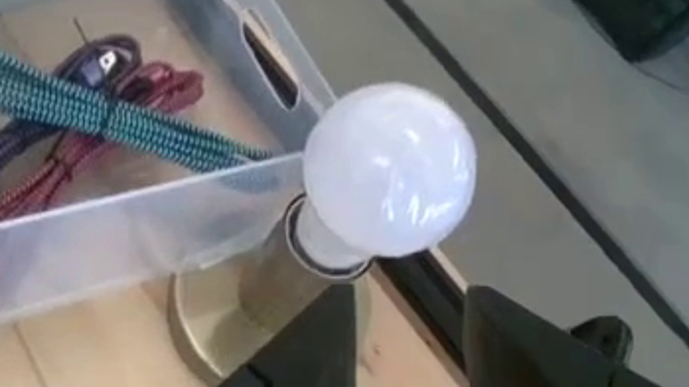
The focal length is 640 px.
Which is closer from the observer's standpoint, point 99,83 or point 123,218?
point 123,218

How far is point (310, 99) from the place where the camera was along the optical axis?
282 mm

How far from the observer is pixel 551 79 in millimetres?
2228

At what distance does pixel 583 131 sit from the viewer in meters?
2.148

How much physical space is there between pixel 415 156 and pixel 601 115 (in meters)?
2.240

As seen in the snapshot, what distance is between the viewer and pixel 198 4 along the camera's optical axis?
1.076 ft

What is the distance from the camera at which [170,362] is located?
0.281 metres

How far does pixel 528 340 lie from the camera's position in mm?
82

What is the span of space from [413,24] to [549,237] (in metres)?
0.805

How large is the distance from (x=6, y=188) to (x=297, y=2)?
167.4 cm

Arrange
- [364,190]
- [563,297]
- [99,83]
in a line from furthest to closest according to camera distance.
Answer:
[563,297] → [99,83] → [364,190]

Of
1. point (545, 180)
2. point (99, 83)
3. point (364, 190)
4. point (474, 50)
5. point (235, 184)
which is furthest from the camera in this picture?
point (474, 50)

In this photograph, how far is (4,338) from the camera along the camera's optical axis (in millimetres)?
256

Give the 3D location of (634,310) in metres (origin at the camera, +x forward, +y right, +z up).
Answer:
(1.775, 0.810, -0.328)

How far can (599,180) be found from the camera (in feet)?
6.670

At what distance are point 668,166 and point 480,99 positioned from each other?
0.803 metres

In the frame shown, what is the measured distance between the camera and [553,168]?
1958 millimetres

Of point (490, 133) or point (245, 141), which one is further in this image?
point (490, 133)

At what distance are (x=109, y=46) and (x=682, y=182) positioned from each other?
2330 mm

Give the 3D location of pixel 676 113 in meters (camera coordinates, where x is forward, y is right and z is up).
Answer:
(2.499, 1.302, 0.314)

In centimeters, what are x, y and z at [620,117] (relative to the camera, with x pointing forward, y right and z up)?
(230.0, 99.6, 27.3)

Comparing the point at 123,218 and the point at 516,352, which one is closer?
the point at 516,352

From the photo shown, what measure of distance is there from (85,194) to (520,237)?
1.547 m
